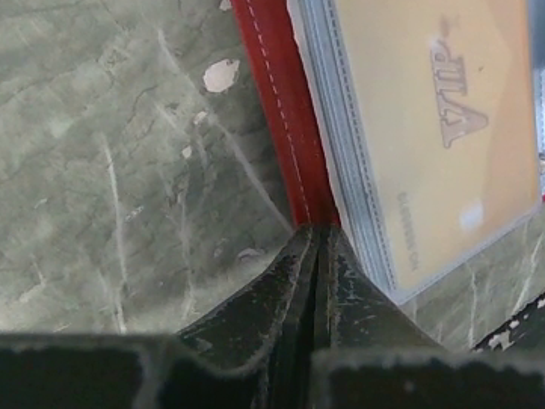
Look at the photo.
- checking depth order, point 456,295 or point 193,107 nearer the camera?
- Point 193,107
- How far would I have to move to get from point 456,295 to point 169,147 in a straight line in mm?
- 111 mm
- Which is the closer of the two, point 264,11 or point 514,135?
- Point 264,11
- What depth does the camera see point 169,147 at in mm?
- 132 mm
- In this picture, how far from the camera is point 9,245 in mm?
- 129 mm
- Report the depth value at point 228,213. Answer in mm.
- 145 mm
